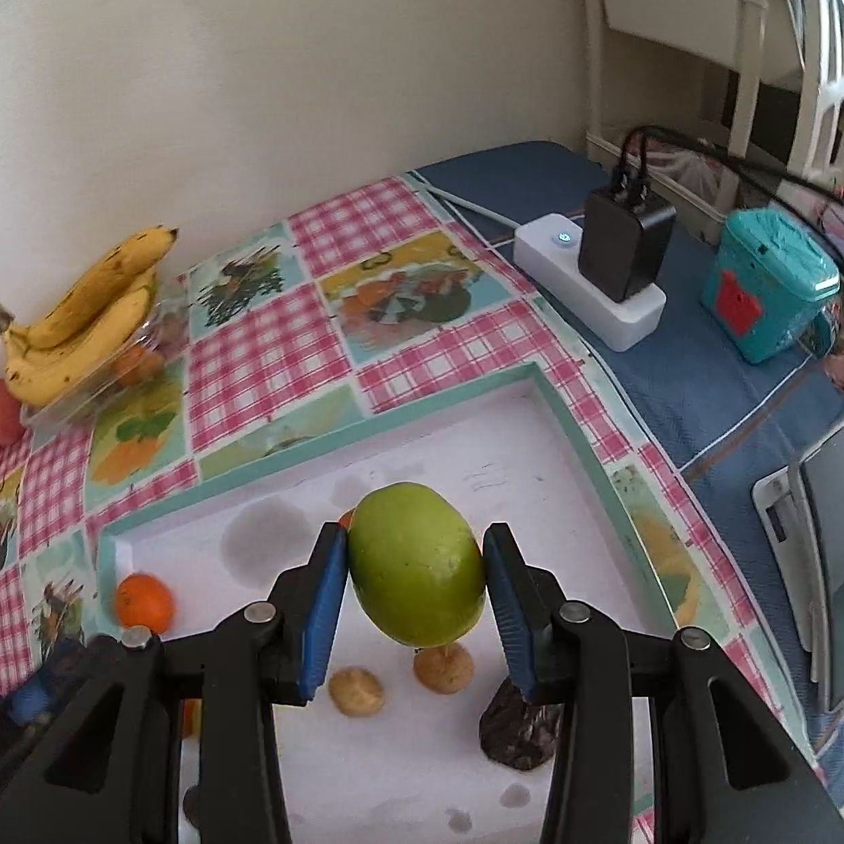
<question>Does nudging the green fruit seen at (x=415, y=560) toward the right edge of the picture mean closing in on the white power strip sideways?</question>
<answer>yes</answer>
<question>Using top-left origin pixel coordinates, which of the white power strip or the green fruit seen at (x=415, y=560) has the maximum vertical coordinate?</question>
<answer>the green fruit</answer>
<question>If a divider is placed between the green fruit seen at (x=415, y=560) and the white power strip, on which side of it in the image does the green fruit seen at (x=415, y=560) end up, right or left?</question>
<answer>left</answer>
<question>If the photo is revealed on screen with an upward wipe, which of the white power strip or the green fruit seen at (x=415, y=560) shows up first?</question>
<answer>the green fruit</answer>
